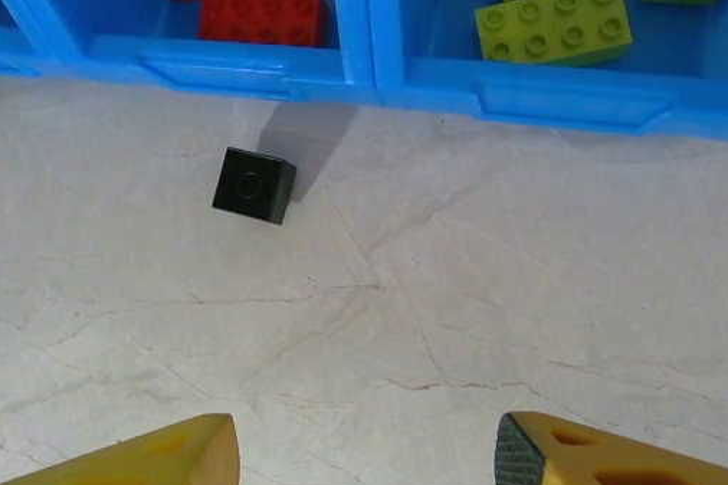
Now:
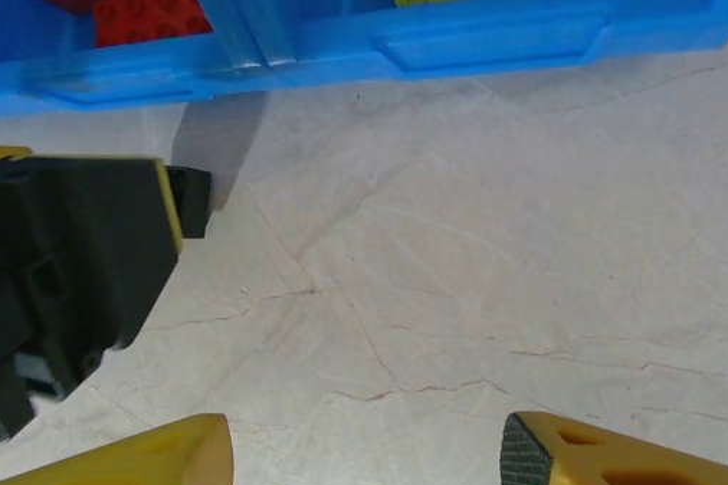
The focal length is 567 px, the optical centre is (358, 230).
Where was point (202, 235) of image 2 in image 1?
[280, 221]
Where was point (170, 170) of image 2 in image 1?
[266, 159]
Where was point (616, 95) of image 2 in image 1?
[666, 157]
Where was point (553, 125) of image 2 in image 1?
[610, 174]
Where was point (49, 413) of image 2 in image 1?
[96, 368]
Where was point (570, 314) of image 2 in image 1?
[604, 335]
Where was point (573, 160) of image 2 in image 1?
[623, 205]
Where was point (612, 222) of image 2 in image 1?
[649, 262]
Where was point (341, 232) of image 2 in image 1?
[410, 238]
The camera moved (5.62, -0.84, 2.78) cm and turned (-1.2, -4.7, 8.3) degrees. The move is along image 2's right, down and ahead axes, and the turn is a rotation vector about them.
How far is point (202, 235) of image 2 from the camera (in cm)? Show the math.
Match in image 1: (280, 221)
Lens distortion: small
Without the rotation = (280, 221) rotated by (1.2, 4.7, -8.3) degrees = (325, 217)
Disparity in x = 325 − 202 = 123 px
Pixels from centre = 325 − 358 = -33 px
Depth = (focal length × move right − pixels from centre × move ahead) ÷ disparity = (567 × 5.62 − (-33) × 2.78) ÷ 123 = (3186.54 − (-91.74)) ÷ 123 = 3278.28 ÷ 123 = 26.7 cm
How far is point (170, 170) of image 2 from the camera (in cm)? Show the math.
Match in image 1: (266, 159)
Lens distortion: small
Without the rotation = (266, 159) rotated by (1.2, 4.7, -8.3) degrees = (303, 158)
Disparity in x = 303 − 170 = 133 px
Pixels from centre = 303 − 358 = -55 px
Depth = (focal length × move right − pixels from centre × move ahead) ÷ disparity = (567 × 5.62 − (-55) × 2.78) ÷ 133 = (3186.54 − (-152.9)) ÷ 133 = 3339.44 ÷ 133 = 25.1 cm
